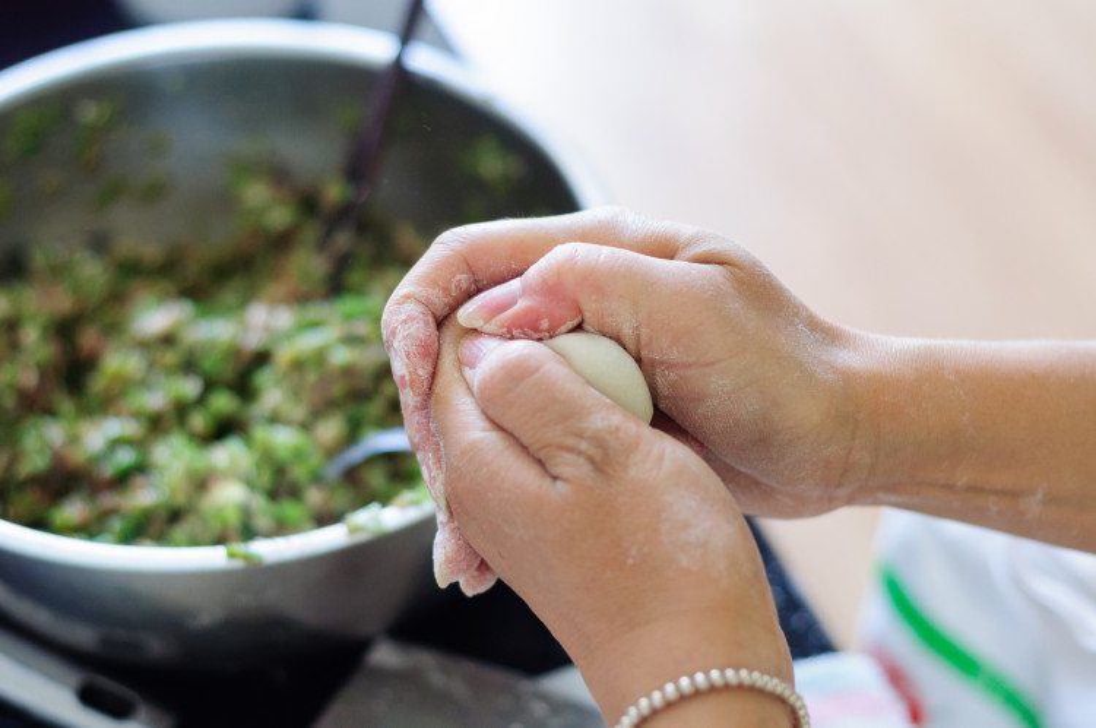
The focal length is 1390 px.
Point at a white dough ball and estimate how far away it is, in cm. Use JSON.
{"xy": [607, 370], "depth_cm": 39.9}
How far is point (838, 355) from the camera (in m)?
0.444
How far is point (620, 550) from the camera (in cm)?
36.9
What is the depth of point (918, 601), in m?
0.549
